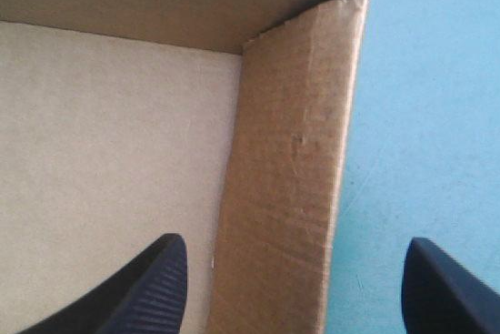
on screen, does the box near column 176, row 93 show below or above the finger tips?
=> above
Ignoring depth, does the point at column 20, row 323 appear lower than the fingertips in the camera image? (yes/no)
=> yes
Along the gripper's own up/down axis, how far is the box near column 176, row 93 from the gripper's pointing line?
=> 1.3 centimetres up
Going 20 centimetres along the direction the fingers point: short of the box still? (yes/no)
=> no
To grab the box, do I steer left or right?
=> left
